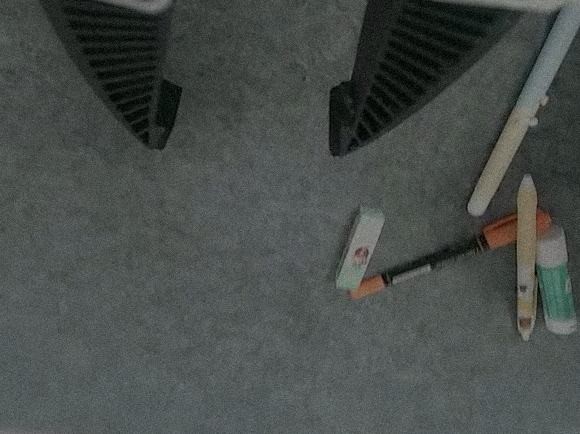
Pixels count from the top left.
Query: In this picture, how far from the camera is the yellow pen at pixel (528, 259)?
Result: around 301 millimetres
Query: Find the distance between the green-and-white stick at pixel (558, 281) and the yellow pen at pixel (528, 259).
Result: around 27 millimetres
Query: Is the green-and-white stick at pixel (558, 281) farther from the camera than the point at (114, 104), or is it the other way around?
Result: the green-and-white stick at pixel (558, 281)
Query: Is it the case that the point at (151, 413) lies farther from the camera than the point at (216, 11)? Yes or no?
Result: yes
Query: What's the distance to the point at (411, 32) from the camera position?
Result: around 85 millimetres
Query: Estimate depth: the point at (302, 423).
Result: around 424 millimetres
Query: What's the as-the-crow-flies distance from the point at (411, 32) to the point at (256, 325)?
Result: around 311 millimetres
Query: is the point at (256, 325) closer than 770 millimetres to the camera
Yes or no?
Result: yes
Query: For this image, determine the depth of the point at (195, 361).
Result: around 393 millimetres
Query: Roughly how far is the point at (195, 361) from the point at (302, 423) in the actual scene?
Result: around 118 millimetres
